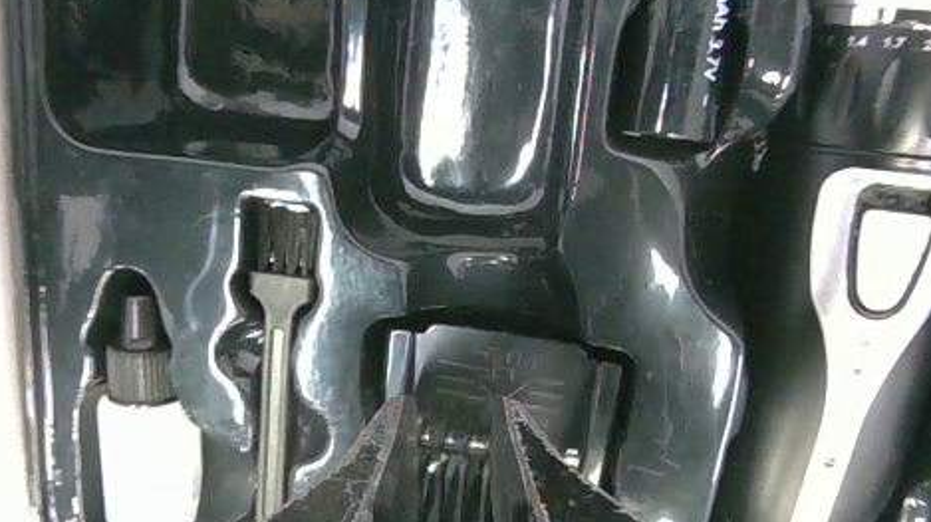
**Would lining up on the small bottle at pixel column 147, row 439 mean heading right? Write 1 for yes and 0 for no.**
0

